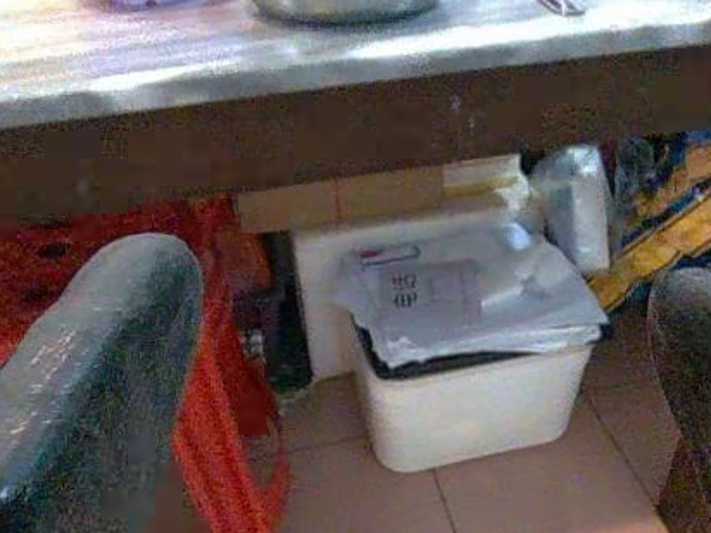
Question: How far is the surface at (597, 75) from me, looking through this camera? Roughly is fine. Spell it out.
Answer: Forty-six centimetres.

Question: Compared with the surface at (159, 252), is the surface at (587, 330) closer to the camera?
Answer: Nope.

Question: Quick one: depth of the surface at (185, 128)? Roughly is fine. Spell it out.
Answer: Forty-three centimetres.

